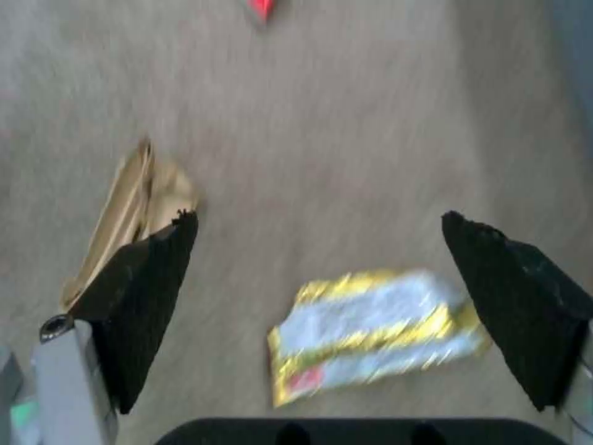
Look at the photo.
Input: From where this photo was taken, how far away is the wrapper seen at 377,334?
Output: 28.1 centimeters
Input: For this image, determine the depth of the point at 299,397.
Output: 27.9 centimeters
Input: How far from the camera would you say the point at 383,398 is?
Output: 28.2 centimeters
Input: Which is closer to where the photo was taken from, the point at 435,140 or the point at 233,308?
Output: The point at 233,308
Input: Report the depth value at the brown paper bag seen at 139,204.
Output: 30.4 centimeters
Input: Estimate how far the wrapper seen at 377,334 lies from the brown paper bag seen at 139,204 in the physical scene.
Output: 25.2 centimeters
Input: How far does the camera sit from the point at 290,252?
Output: 33.0 centimeters
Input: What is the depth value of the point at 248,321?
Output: 30.6 centimeters
